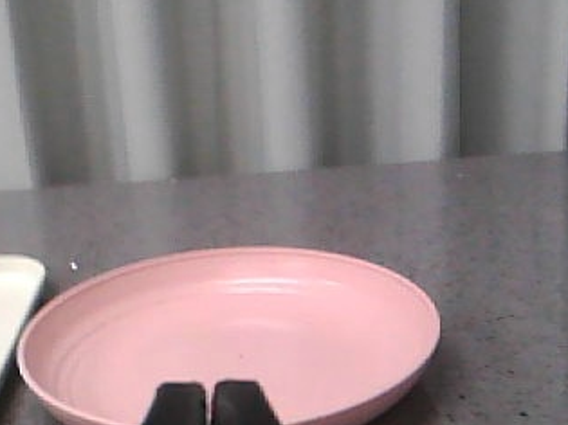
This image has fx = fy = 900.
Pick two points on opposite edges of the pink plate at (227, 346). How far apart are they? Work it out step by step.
True size ≈ 18.6 cm
Edges: (18, 349), (435, 345)
Size in the image = √((435 - 18)² + (349 - 345)²) = 417 px
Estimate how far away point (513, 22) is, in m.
0.782
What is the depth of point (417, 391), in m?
0.401
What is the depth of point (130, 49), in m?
0.760
